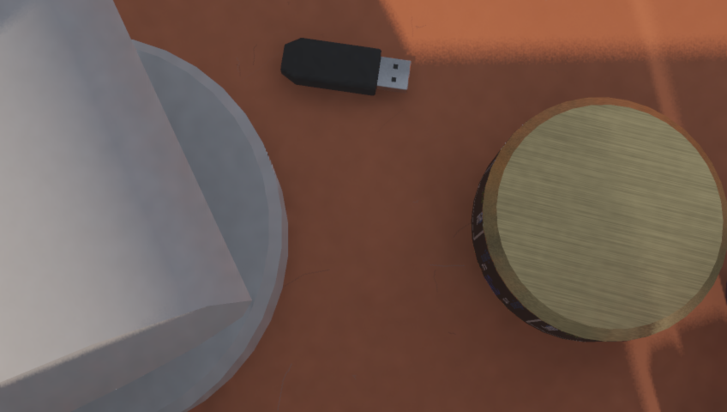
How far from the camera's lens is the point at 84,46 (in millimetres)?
142

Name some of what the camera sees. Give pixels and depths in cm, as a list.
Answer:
- can (600, 221): 26.5 cm

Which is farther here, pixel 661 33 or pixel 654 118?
pixel 661 33

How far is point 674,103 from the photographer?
1.016 feet

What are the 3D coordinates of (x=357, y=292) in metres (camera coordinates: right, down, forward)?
(-0.002, 0.032, 0.295)

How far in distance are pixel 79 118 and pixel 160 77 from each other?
5.65 inches

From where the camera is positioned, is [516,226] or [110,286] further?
[516,226]

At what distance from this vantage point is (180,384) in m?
0.254

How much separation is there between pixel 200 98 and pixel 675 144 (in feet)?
0.539

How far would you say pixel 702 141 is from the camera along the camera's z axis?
0.307m

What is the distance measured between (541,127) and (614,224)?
0.041m

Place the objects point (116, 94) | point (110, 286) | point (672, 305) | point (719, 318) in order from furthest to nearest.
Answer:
point (719, 318), point (672, 305), point (116, 94), point (110, 286)

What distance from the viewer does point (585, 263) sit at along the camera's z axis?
0.263m

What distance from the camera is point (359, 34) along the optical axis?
313mm

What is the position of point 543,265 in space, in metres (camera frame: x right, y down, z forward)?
(0.060, 0.020, 0.263)

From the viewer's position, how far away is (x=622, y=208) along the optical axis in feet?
0.874

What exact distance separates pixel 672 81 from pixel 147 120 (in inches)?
9.08

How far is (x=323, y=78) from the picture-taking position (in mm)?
299
